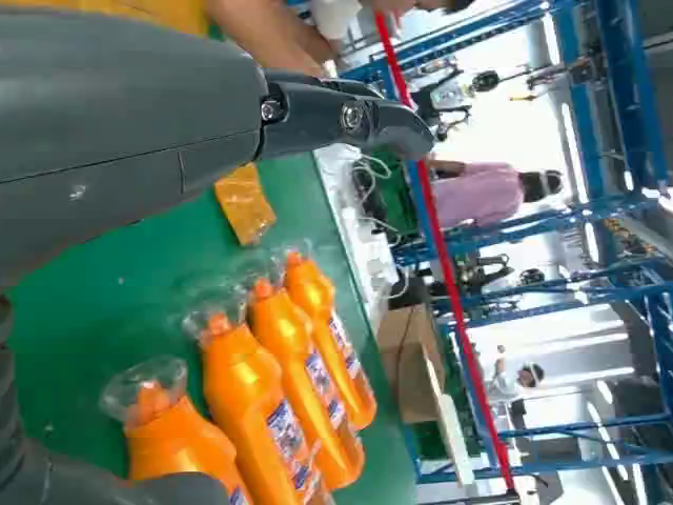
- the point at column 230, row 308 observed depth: 46.2 cm
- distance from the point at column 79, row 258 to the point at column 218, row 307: 14.9 cm
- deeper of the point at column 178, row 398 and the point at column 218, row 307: the point at column 218, row 307
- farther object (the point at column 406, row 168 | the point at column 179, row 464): the point at column 406, row 168
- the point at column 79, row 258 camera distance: 34.4 cm
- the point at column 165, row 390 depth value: 33.0 cm
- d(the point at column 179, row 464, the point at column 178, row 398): 4.7 cm
